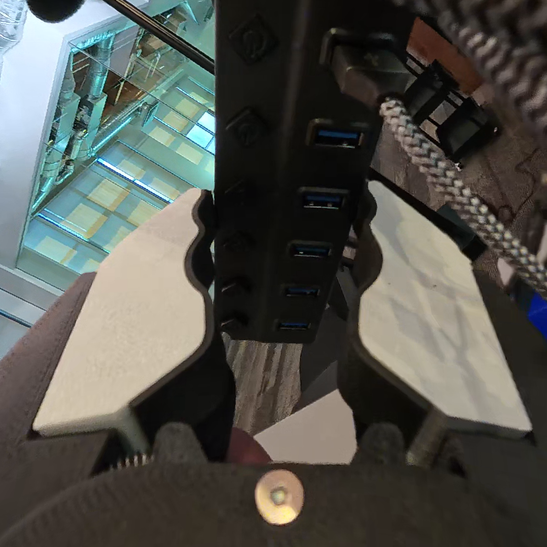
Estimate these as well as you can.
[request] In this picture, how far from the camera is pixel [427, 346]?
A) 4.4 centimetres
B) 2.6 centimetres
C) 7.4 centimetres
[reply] C
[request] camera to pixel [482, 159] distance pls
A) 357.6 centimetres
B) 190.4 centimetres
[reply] B
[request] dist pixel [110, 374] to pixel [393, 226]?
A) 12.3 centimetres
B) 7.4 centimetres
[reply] B
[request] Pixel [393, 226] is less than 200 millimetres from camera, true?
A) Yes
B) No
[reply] A
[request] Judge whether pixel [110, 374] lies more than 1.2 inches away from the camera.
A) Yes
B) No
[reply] A
